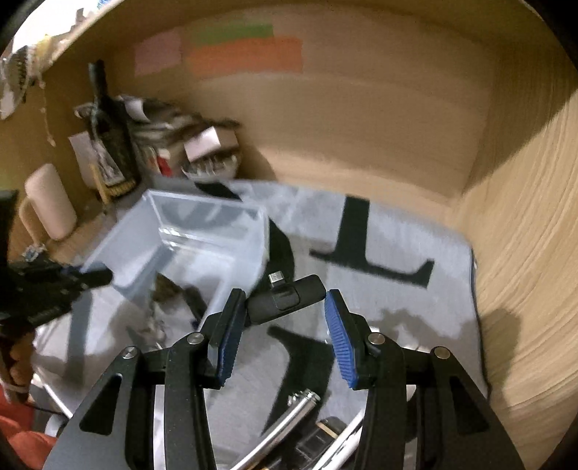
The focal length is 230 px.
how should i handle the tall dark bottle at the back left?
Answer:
keep it upright and grip it firmly
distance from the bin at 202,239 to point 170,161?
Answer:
around 18.0 centimetres
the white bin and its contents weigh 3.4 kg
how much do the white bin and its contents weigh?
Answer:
they weigh 3.4 kg.
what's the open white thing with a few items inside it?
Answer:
it's a white plastic bin.
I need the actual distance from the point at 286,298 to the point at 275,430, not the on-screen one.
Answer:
around 12.1 centimetres
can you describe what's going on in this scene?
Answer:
a gripper with two dark fingers is holding a small black object above a grey surface with bold black markings. there's an open white bin with a few things in it on the left, and more clutter behind it and along the bottom edge. curved wooden walls surround the area.
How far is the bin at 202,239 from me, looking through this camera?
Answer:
around 27.5 centimetres
